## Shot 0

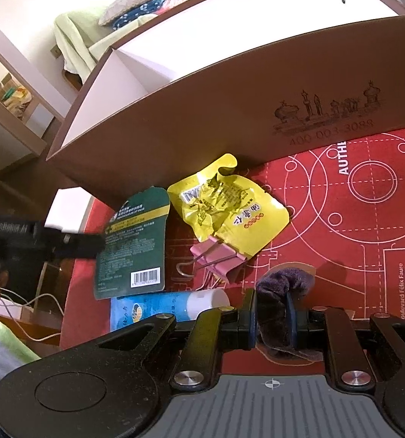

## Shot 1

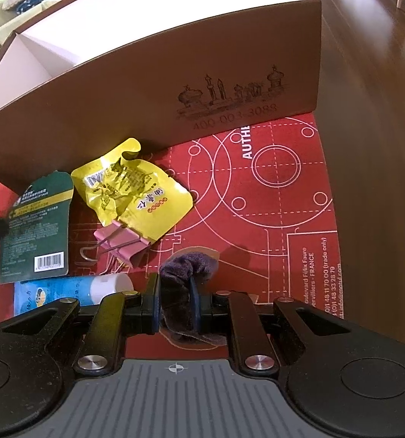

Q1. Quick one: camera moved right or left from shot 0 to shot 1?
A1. Right.

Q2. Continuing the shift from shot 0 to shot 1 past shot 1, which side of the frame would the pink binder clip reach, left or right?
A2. Left.

